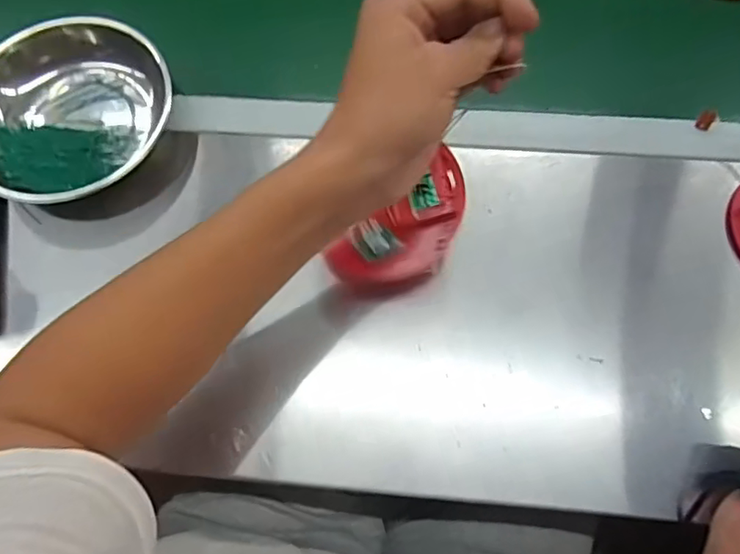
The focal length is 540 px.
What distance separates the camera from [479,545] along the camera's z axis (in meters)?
0.516

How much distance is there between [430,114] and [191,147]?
34.4 cm

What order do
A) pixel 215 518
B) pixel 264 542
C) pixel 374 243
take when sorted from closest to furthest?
pixel 374 243 < pixel 264 542 < pixel 215 518

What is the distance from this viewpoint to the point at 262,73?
0.890m

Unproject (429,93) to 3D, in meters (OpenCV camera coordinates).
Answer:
(0.027, -0.085, 0.257)

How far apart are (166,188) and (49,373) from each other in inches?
11.37

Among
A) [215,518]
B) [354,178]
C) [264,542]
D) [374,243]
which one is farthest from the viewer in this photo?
[215,518]

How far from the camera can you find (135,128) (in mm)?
516

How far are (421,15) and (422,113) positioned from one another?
5.7 cm

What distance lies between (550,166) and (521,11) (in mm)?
229

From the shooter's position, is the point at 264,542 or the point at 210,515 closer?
the point at 264,542

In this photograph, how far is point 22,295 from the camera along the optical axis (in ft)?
1.986

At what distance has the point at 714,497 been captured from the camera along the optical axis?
14.87 inches

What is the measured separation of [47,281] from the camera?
1.997 feet

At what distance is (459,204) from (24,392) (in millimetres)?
299

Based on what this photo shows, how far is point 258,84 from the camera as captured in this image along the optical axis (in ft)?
2.960

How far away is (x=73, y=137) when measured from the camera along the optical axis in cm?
50.7

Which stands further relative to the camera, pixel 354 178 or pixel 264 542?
pixel 264 542

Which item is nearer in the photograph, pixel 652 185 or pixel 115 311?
pixel 115 311

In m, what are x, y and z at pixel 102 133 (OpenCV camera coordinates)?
(-0.250, -0.133, 0.511)

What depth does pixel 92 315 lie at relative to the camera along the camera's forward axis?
292 mm

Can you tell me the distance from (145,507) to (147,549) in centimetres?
1.8

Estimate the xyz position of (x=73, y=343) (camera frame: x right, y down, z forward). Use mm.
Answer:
(-159, 36, 289)
